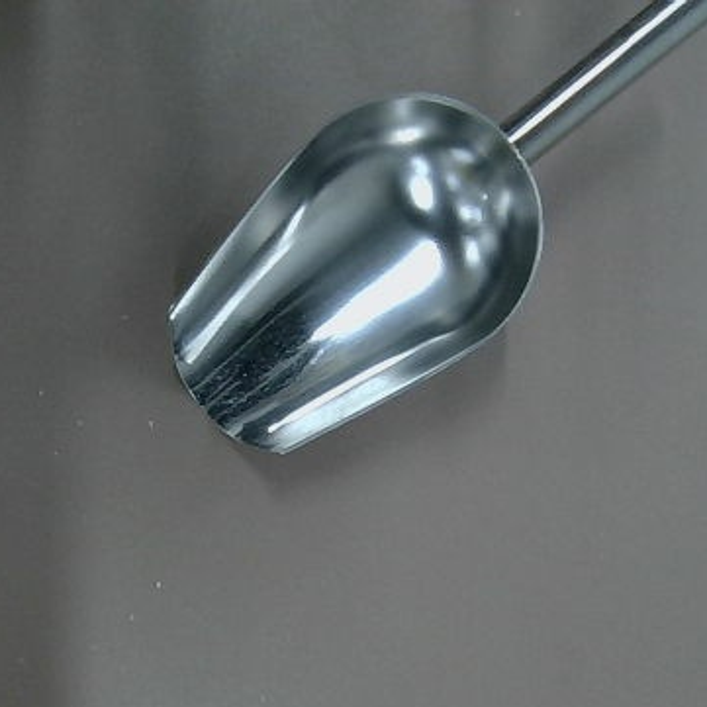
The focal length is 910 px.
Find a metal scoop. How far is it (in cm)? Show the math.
Location: (384, 255)
Endpoints: (364, 106), (532, 273)
Size in pixels = sqrt((532 - 364)^2 + (273 - 106)^2) = 237 px
Actual size ≈ 8.6 cm
Distance = focal length * actual size / size in pixels = 910 * 8.6 / 237 = 33.0 cm
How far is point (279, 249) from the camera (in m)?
0.336
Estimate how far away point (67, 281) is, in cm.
35.3
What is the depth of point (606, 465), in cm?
37.7
